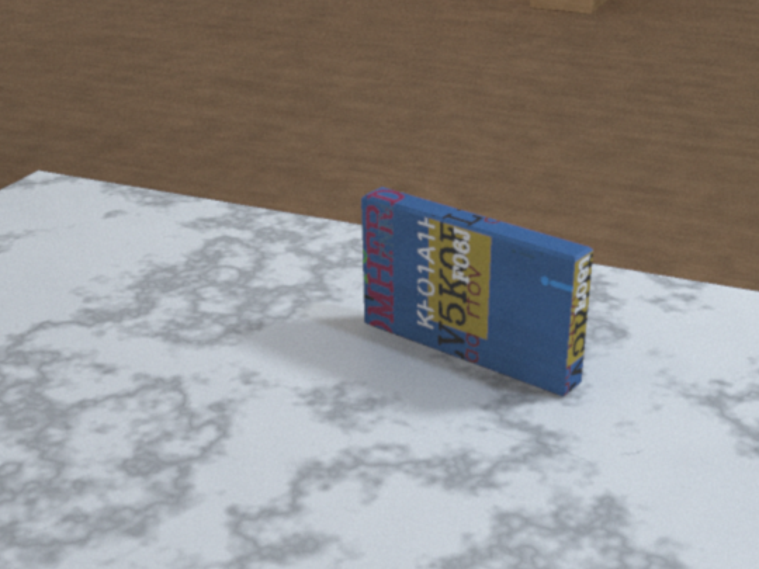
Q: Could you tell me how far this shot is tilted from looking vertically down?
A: around 64 degrees
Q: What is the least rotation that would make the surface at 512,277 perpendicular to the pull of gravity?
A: around 90 degrees
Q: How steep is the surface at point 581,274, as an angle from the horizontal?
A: around 90 degrees
